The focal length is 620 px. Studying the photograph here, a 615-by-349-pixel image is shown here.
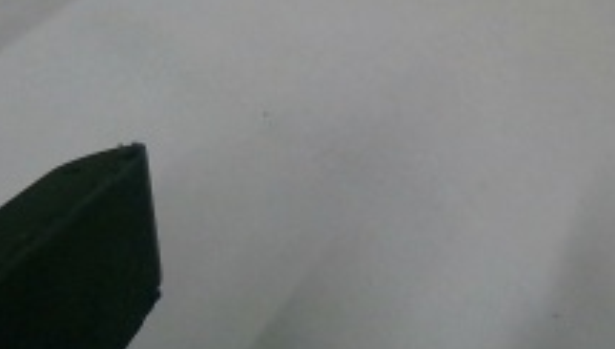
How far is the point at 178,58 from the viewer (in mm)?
167

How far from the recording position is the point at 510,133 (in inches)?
5.97

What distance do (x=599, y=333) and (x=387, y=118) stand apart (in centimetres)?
6.9

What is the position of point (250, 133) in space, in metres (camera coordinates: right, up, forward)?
(-0.013, 0.010, 0.154)

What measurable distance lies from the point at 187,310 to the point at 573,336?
79 mm

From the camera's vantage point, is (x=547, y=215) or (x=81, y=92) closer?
(x=547, y=215)

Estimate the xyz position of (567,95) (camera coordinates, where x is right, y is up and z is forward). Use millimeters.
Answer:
(70, 21, 158)

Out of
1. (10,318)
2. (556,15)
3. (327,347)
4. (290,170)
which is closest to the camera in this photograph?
(10,318)

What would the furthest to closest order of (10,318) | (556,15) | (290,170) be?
1. (556,15)
2. (290,170)
3. (10,318)

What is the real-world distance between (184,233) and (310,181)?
0.029m

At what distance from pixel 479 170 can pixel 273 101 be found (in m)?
0.054

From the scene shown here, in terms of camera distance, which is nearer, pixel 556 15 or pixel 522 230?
pixel 522 230

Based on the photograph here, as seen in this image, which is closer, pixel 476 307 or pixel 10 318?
pixel 10 318

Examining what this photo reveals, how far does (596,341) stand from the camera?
0.124 m

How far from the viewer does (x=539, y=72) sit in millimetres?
162

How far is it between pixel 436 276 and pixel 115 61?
9.8 centimetres

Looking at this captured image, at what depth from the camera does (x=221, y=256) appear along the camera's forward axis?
0.451 ft

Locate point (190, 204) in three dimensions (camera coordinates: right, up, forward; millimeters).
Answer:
(-25, -6, 144)

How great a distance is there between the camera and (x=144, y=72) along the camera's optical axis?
164 mm

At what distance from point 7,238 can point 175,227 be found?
0.069 metres

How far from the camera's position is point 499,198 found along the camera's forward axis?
5.59 inches

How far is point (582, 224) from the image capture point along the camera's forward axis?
0.452 feet

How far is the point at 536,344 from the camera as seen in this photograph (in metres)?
0.124
